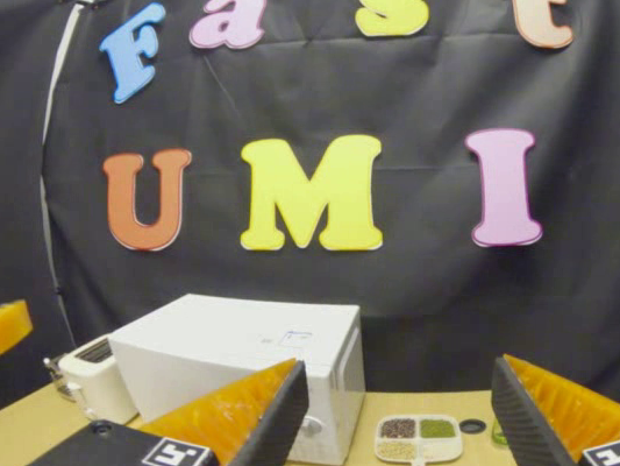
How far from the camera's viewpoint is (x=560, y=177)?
0.718m

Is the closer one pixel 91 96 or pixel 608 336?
pixel 608 336

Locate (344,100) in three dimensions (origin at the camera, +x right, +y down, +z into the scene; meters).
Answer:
(0.076, -0.375, 0.874)

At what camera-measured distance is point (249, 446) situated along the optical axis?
3.45 inches

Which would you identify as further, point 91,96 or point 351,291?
point 91,96

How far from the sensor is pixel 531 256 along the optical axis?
0.760 meters

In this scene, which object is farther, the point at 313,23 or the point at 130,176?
the point at 130,176

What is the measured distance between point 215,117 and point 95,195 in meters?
0.494

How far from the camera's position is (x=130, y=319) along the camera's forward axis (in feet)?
3.448

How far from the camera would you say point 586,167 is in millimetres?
691

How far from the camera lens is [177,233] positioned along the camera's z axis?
0.984 metres

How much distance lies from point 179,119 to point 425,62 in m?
0.677

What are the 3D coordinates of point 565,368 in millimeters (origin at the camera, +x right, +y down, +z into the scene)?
(658, 430, 751)

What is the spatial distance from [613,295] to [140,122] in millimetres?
1422

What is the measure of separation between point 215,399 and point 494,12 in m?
1.060

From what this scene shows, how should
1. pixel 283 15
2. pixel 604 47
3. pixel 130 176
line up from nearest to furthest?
1. pixel 604 47
2. pixel 283 15
3. pixel 130 176

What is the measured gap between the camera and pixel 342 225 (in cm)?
90.6

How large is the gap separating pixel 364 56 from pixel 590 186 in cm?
68.3

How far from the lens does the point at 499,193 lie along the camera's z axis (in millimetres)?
771

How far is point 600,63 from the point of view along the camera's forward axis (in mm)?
622

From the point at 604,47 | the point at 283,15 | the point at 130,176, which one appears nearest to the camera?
the point at 604,47

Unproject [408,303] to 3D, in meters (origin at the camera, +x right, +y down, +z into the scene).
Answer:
(0.234, 0.195, 0.856)

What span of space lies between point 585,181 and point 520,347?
509mm
